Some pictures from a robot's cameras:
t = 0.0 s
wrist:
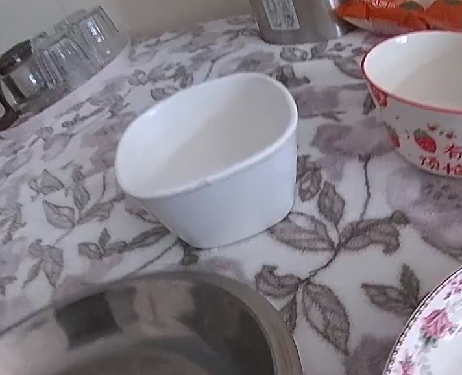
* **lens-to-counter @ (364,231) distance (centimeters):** 21.4
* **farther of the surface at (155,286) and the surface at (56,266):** surface at (56,266)
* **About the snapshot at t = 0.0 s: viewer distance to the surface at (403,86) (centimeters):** 26.7
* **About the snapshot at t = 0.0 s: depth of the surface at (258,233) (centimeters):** 23.9
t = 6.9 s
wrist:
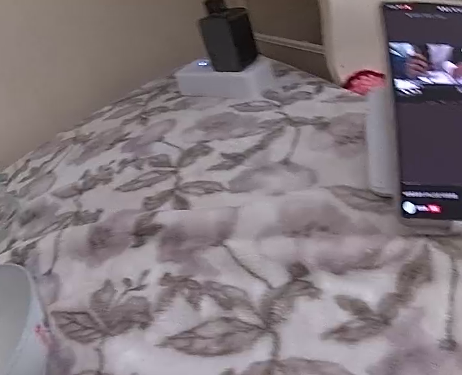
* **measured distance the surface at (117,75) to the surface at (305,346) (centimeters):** 51.4
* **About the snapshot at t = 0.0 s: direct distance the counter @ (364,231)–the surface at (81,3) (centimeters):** 67.7
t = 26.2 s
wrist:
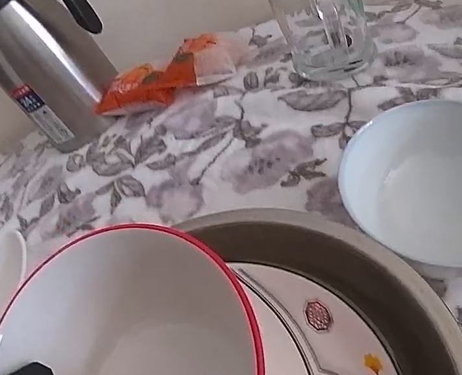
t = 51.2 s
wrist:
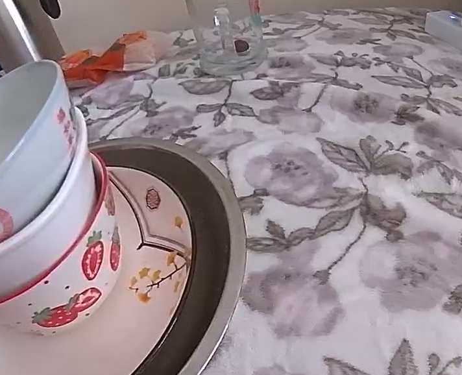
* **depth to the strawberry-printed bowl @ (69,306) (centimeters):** 18.0
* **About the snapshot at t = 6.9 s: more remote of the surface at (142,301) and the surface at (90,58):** surface at (90,58)
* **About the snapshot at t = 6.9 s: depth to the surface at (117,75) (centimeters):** 57.9
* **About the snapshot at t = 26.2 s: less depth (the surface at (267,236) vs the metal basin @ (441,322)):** metal basin @ (441,322)
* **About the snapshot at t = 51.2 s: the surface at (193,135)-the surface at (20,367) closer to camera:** surface at (20,367)
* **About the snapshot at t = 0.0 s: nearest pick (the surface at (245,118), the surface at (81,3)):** surface at (245,118)
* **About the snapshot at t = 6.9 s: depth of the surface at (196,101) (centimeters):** 46.2
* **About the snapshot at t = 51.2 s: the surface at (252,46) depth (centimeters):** 44.5
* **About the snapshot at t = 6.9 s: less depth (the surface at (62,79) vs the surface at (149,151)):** surface at (149,151)
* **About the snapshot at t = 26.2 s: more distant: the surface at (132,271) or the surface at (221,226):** surface at (221,226)
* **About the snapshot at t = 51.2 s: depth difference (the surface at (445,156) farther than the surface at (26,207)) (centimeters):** 15.7
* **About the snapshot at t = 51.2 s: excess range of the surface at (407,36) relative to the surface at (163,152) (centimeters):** 21.3
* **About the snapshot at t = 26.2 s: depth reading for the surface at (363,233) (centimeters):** 16.5
